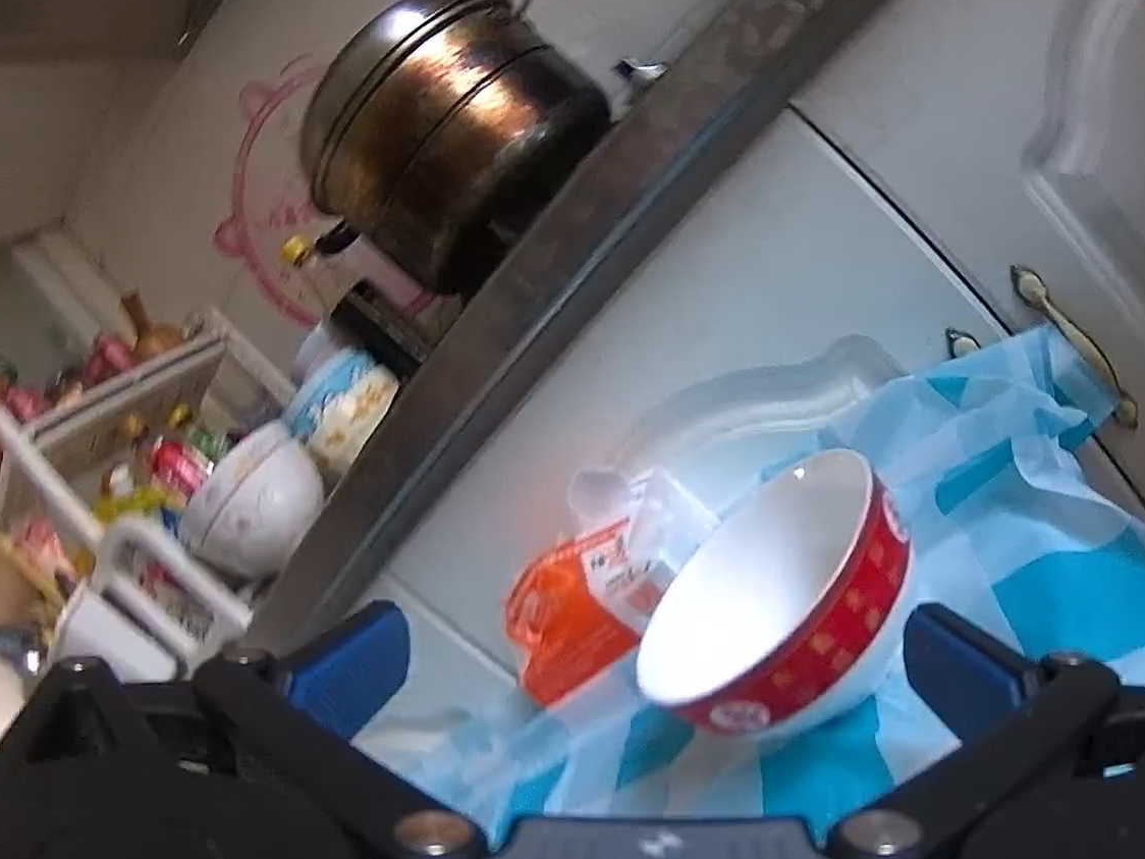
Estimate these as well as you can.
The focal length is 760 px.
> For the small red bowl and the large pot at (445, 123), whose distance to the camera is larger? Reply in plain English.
Of the small red bowl and the large pot at (445, 123), the one sitting further away is the large pot.
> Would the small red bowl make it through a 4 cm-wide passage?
no
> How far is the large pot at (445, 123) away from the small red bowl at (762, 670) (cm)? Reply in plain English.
As the crow flies, the large pot at (445, 123) to the small red bowl at (762, 670) is 48 cm.
